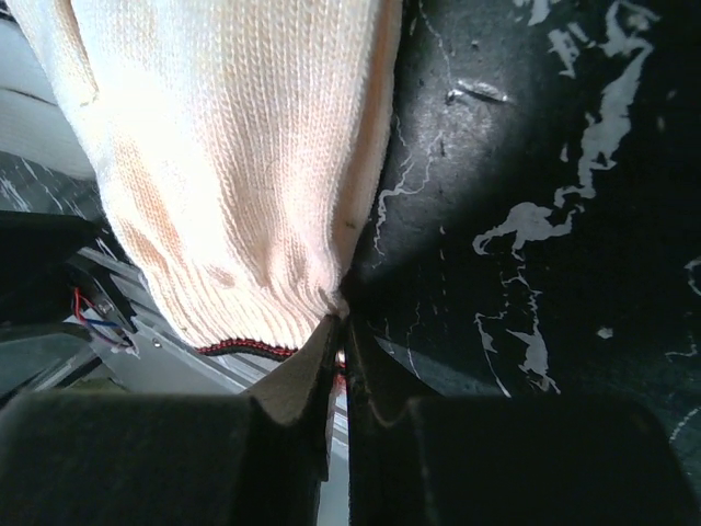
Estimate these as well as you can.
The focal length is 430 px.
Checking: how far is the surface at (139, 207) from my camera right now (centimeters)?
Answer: It's 13.3 centimeters away.
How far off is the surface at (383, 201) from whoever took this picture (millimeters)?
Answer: That's 108 millimeters.
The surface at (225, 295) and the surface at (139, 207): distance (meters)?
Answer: Roughly 0.038 meters.
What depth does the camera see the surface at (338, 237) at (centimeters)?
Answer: It's about 11.4 centimeters away.
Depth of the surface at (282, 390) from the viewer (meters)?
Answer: Estimated at 0.080 meters.
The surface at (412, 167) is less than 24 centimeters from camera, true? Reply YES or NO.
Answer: YES
